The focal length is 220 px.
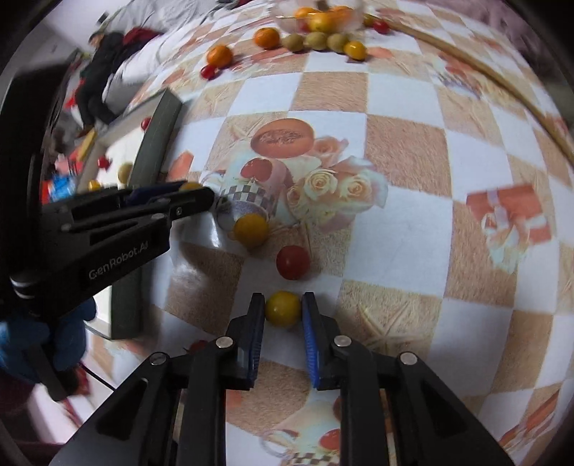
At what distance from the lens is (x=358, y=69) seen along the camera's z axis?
15.5 cm

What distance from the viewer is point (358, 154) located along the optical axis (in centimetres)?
13.8

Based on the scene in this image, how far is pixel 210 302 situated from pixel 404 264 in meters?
0.133

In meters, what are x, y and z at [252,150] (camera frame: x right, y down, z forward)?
(-0.024, -0.077, 0.167)

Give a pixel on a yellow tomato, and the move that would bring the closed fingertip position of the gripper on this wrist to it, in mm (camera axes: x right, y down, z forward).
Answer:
(282, 308), offset (0, -2, -14)

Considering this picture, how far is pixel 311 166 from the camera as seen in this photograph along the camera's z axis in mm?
147

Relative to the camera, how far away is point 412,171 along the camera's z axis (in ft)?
0.406

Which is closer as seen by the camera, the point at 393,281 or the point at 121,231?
the point at 121,231

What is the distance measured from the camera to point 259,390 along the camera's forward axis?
0.125 m

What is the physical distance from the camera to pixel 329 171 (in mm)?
142

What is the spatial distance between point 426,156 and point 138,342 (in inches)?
11.45

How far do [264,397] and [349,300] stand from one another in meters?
0.087

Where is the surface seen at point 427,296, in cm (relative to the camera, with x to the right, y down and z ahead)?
(8.6, 3.1, 10.7)

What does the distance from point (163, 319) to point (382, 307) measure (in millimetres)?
168

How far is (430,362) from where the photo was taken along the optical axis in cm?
9.7

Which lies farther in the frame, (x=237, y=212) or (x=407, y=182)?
(x=237, y=212)

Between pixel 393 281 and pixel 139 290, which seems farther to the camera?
pixel 139 290

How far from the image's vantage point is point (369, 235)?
12.6 cm
